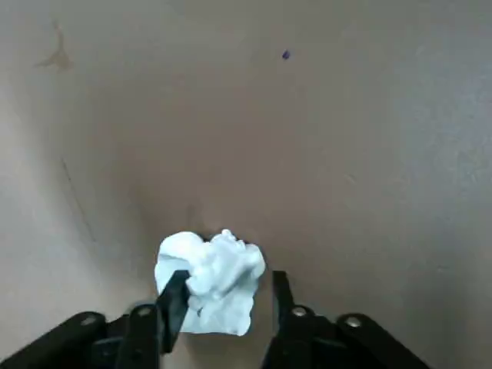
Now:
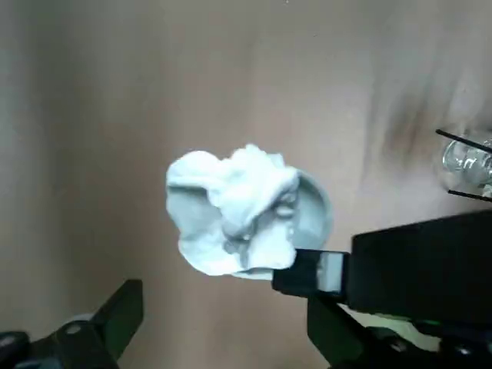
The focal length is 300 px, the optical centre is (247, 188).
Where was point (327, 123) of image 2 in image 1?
out of view
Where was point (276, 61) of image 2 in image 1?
out of view
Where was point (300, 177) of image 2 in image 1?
moved
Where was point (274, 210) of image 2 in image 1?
moved
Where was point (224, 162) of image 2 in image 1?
moved
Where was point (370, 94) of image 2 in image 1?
out of view
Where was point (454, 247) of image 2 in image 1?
on the gripper
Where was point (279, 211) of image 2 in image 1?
moved
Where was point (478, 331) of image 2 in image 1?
on the gripper
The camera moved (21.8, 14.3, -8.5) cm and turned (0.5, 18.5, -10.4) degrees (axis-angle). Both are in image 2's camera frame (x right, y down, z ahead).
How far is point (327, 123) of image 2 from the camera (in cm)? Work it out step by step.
Match in image 1: out of view, so can't triangulate
Depth by eye: about 36.2 cm
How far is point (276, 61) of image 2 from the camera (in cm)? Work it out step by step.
Match in image 1: out of view, so can't triangulate
Depth by eye: about 32.0 cm
